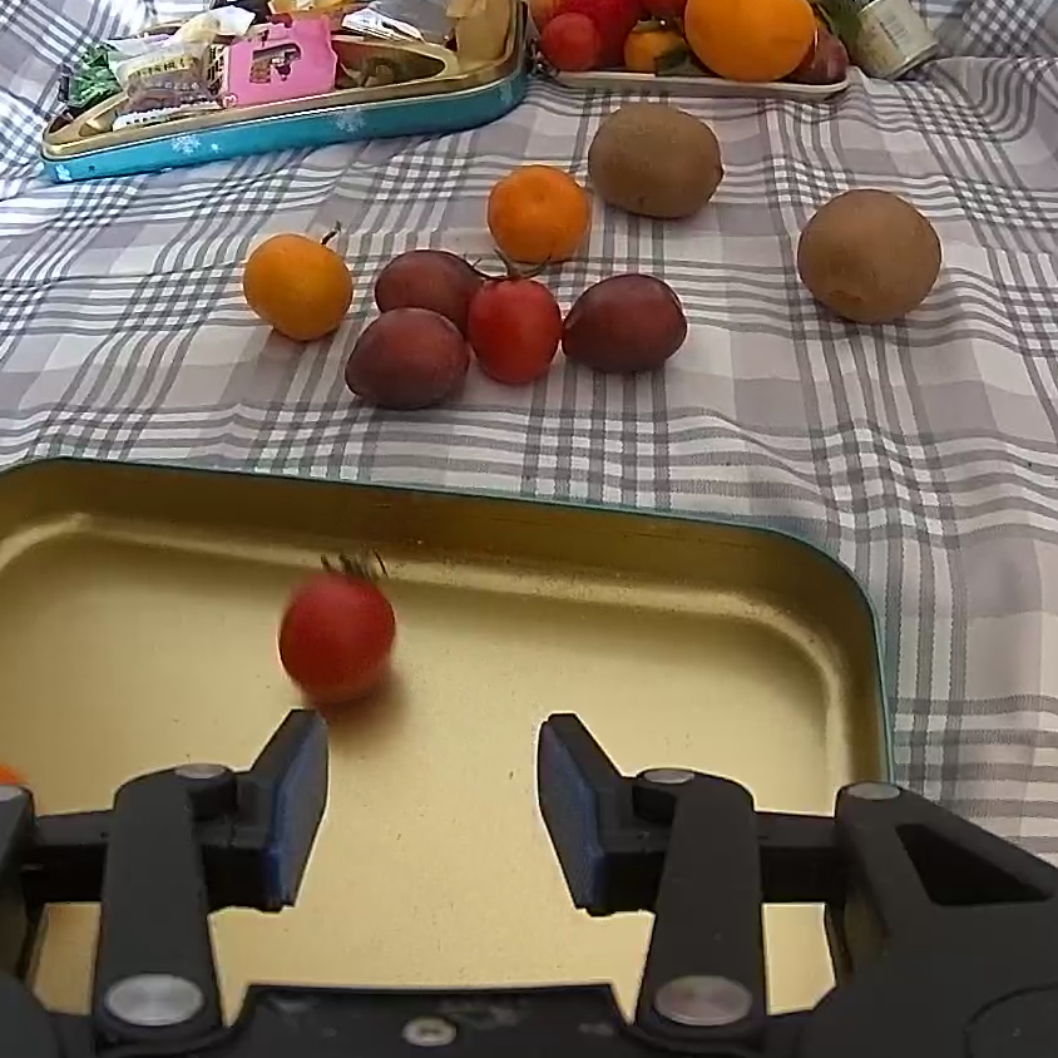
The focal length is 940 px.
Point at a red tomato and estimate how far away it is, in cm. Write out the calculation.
Location: (337, 638)
Opposite edges: (313, 574), (363, 699)
Apparent span = sqrt((363 - 313)^2 + (699 - 574)^2) = 135 px
Actual span ≈ 4.0 cm
Distance from the camera = focal length * actual span / apparent span = 940 * 4.0 / 135 = 27.9 cm
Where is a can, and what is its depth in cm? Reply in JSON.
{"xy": [870, 5], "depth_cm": 48.9}
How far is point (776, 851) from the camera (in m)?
0.084
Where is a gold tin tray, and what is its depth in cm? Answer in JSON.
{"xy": [663, 598], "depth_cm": 28.5}
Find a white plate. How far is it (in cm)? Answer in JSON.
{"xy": [701, 84], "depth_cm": 47.6}
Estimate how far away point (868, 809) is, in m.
0.082
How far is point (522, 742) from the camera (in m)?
0.262
